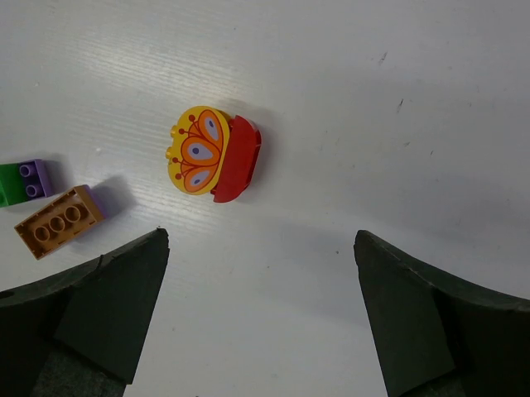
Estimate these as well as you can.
Would moving the gripper rightward in the image take it from the purple lego located at 34,174 toward the yellow-and-red butterfly-print brick located at 204,134?
yes
After mirroring the image left-to-right, on which side of the gripper, left or right, would the green brick located at 12,185 sit?
right
Sweeping the yellow-and-red butterfly-print brick located at 204,134 closer to the green brick located at 12,185: fingers go on which side of the yellow-and-red butterfly-print brick located at 204,134, left or right, in the camera view?
right
If only the left half of the picture were kept, would the purple lego located at 34,174 be cropped out?
no
